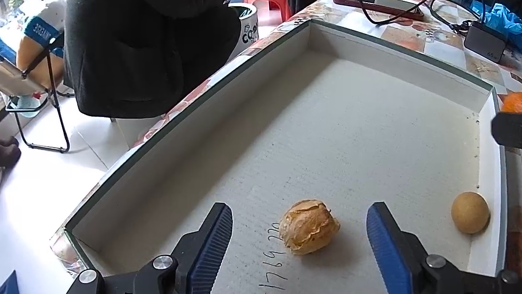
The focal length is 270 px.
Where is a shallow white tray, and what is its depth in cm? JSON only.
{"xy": [399, 58], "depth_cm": 24.9}
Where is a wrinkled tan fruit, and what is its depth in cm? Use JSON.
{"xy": [308, 226], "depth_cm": 12.7}
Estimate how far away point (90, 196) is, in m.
0.11
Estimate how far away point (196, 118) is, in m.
0.17
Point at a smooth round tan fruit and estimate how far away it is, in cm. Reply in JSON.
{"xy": [470, 211], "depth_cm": 13.5}
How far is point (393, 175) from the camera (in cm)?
17.7
